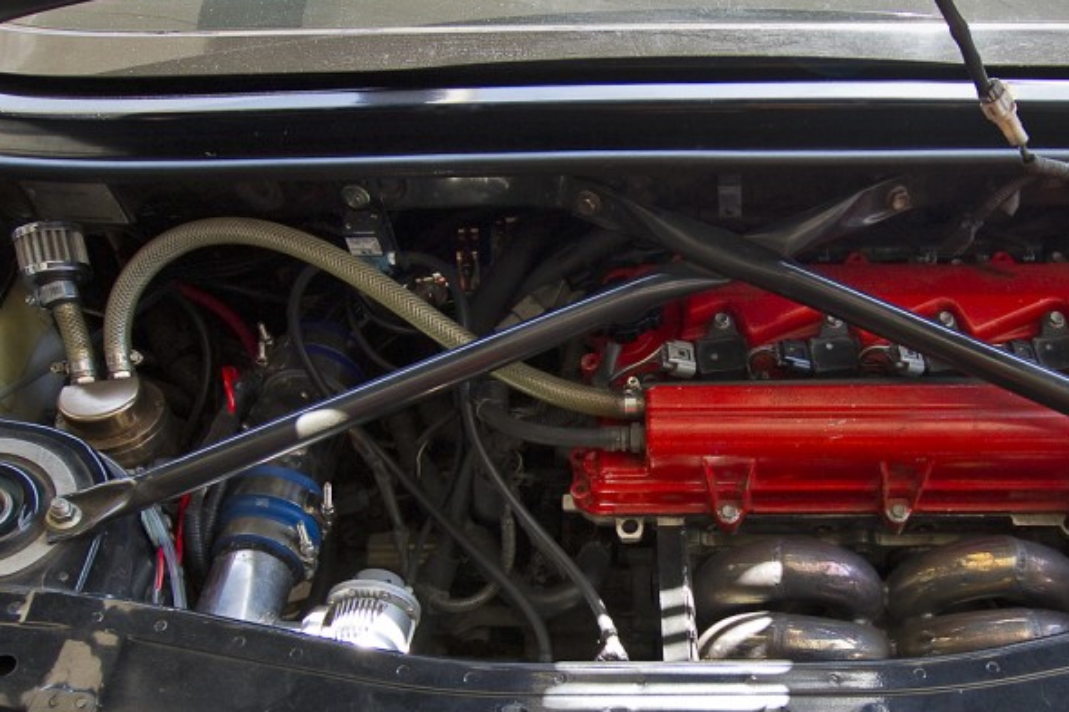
3D distance between the red valve cover at (926, 410) and the vacuum hose at (350, 279) (cm): 42
